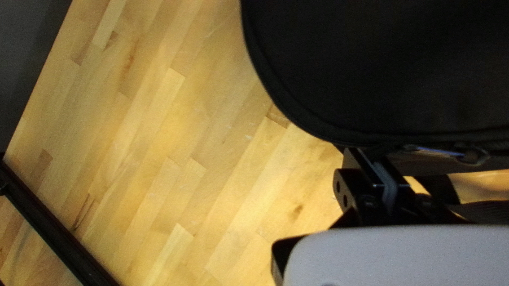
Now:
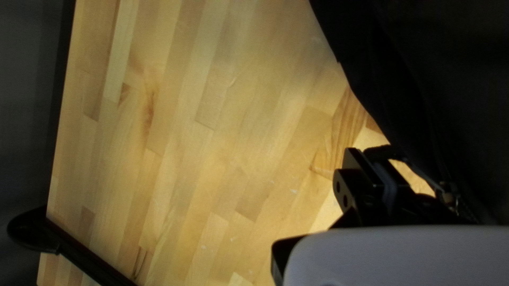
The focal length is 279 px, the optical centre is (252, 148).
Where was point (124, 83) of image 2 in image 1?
[113, 31]
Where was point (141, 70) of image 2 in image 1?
[131, 20]
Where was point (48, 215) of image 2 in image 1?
[5, 158]
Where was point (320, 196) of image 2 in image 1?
[272, 143]
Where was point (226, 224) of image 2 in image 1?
[179, 170]
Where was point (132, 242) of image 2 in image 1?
[82, 189]
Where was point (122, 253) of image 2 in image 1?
[69, 201]
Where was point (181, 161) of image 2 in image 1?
[150, 105]
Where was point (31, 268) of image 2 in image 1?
out of view
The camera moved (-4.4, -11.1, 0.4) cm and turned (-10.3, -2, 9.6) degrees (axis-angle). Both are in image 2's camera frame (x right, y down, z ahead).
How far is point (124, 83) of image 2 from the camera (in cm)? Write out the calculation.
Same point in image 1: (113, 31)
Lens distortion: small
With the camera's turn undone = (113, 31) rotated by (10.3, 2, -9.6) degrees = (90, -3)
Shift in y = -3 - 83 = -86 px
Pixels from centre = -3 - 148 = -151 px
Depth = (focal length * move down - pixels from centre * move ahead) / shift = (279 * (-11.1) - (-151) * 0.4) / (-86) = (-3096.9 - (-60.4)) / (-86) = -3036.5 / (-86) = 35.3 cm
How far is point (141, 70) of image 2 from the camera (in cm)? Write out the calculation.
Same point in image 1: (131, 20)
Lens distortion: small
With the camera's turn undone = (131, 20) rotated by (10.3, 2, -9.6) degrees = (106, -20)
Shift in y = -20 - 70 = -90 px
Pixels from centre = -20 - 148 = -168 px
Depth = (focal length * move down - pixels from centre * move ahead) / shift = (279 * (-11.1) - (-168) * 0.4) / (-90) = (-3096.9 - (-67.2)) / (-90) = -3029.7 / (-90) = 33.7 cm
